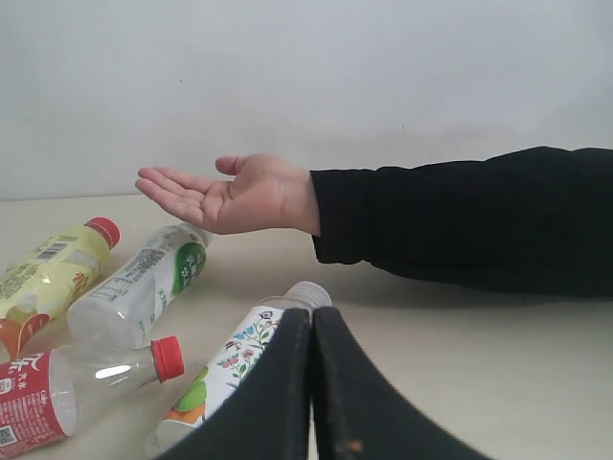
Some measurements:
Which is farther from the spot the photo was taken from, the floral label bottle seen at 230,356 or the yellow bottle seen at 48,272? the yellow bottle
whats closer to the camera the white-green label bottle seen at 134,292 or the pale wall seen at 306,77 the white-green label bottle
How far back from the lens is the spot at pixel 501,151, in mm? approx. 685 mm
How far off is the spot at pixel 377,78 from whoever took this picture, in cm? approx. 63.8 cm
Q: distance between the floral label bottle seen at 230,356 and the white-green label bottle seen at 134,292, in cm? approx. 11.7 cm
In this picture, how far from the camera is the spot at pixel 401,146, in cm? approx. 68.7 cm
